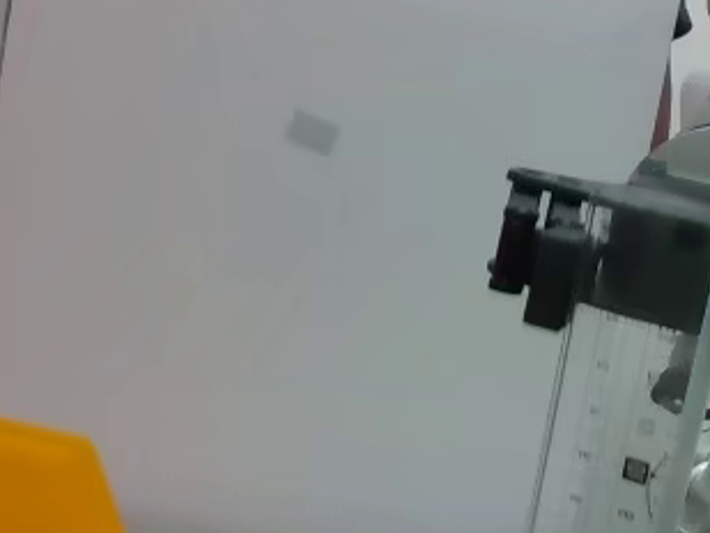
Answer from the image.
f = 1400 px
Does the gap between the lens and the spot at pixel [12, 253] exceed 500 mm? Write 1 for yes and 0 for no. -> 1
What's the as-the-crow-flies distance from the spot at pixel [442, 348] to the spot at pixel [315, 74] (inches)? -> Around 7.3 in.
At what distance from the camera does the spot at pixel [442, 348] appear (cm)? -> Depth: 86.1 cm.
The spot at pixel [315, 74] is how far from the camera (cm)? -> 86.8 cm from the camera.
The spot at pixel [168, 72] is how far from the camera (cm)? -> 88.2 cm.
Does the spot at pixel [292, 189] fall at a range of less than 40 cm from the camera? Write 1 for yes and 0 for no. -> 0
